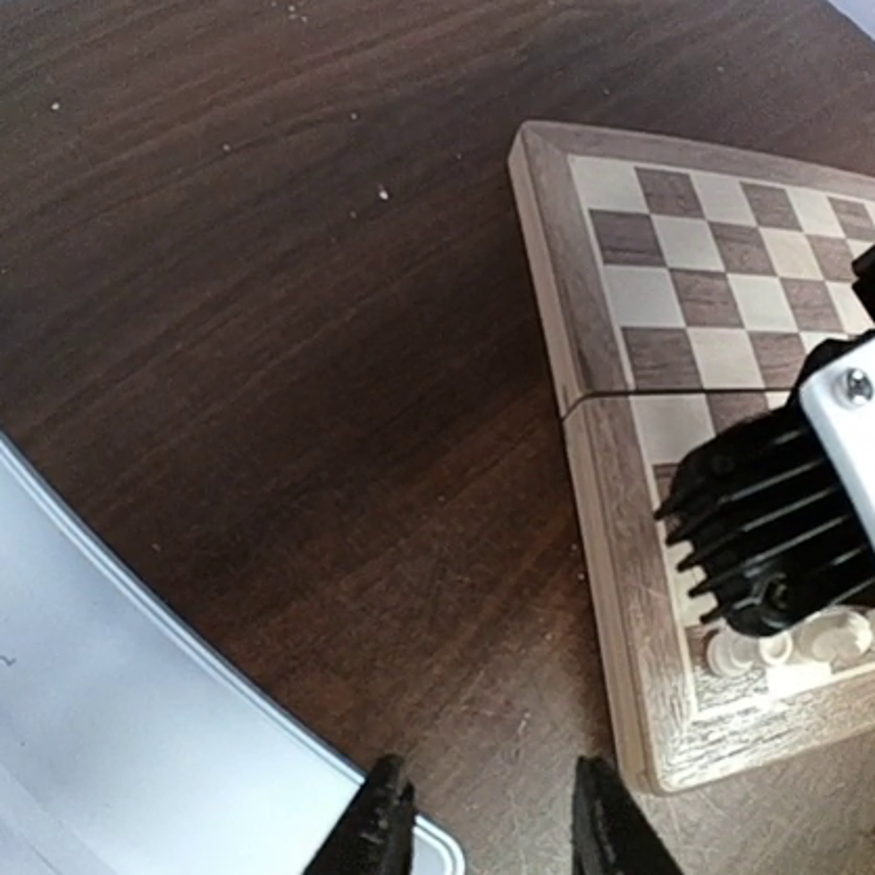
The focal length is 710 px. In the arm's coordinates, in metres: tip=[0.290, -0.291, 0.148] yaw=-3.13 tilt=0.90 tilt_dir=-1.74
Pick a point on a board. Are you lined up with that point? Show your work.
Board: pixel (689, 264)
Spot straight below the gripper: (402, 762)
Error right in the picture ≈ 0.111 m
Error up in the picture ≈ 0.199 m
Picture right, in the arm's axes = (cos(yaw), sin(yaw)) = (cos(-3.13), sin(-3.13)) = (-1.000, -0.012)
Picture up, in the arm's axes = (-sin(yaw), cos(yaw)) = (0.012, -1.000)
Move = error right × picture right + error up × picture up = 0.111 × (-1.000, -0.012) + 0.199 × (0.012, -1.000) = (-0.109, -0.200) m
New position = tip + move = (0.290, -0.291) + (-0.109, -0.200) = (0.181, -0.491) m
Distance to move = √((-0.109)² + (-0.200)²) = 0.228 m
Lined up (within 0.02 m)? 0.228 ≥ 0.02, so no
